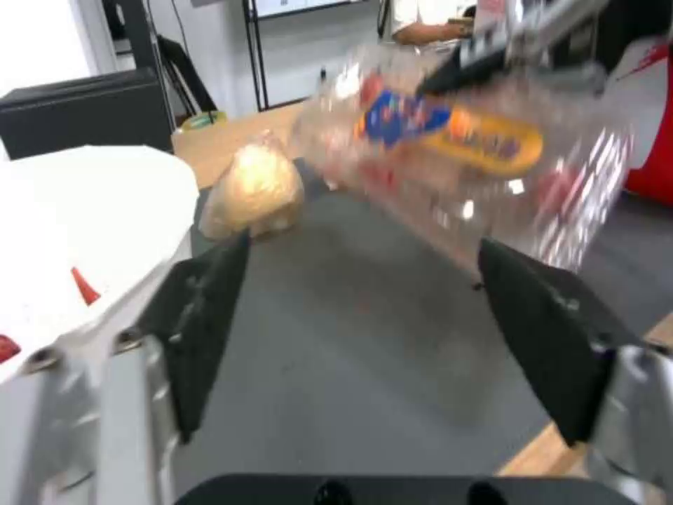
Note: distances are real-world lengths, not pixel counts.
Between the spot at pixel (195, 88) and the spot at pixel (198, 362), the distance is 238.9 cm.
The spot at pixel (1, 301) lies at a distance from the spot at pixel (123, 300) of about 18.2 cm.
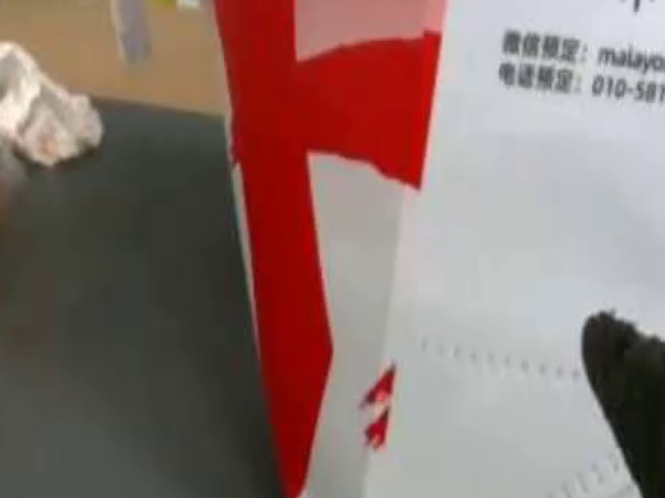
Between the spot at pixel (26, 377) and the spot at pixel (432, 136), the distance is 23.3 cm.
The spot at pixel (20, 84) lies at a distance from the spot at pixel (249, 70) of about 30.2 cm.
